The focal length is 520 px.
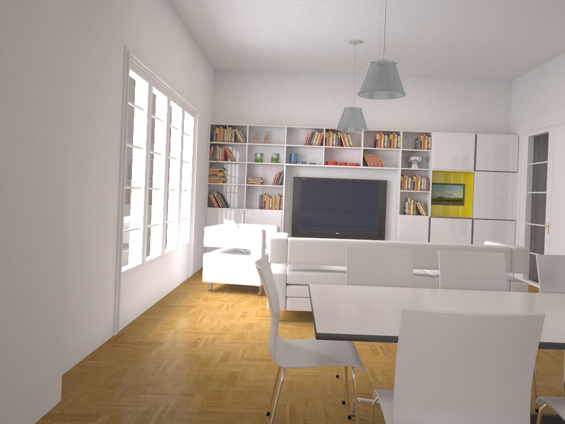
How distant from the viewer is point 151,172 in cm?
579

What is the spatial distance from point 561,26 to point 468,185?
3.43 meters

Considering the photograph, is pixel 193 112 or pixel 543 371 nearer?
pixel 543 371

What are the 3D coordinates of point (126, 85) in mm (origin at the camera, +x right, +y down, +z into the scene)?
(-1369, -1111, 4587)

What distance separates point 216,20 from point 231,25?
0.24 m

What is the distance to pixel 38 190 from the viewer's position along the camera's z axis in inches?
110

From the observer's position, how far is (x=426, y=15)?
617 cm

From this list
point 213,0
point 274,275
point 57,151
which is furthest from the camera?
point 213,0

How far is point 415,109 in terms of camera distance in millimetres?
9367

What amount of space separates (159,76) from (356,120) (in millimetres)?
2828

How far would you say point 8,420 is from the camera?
2618 mm

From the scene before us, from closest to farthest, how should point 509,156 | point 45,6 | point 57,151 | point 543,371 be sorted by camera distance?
point 45,6
point 57,151
point 543,371
point 509,156

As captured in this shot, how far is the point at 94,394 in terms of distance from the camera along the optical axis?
331 cm

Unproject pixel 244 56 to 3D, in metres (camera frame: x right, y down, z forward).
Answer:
(-0.62, -2.52, 8.41)

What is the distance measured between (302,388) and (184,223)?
448cm

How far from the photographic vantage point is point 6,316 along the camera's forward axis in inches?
100

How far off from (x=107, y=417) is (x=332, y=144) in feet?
22.3

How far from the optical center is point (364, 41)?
731 cm

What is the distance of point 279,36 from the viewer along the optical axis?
23.8ft

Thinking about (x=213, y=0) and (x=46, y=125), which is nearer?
(x=46, y=125)

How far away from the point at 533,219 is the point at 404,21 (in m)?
4.36

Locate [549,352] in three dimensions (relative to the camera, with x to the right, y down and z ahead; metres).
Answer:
(2.34, 1.23, 4.60)

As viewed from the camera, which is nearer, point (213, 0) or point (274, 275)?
point (274, 275)
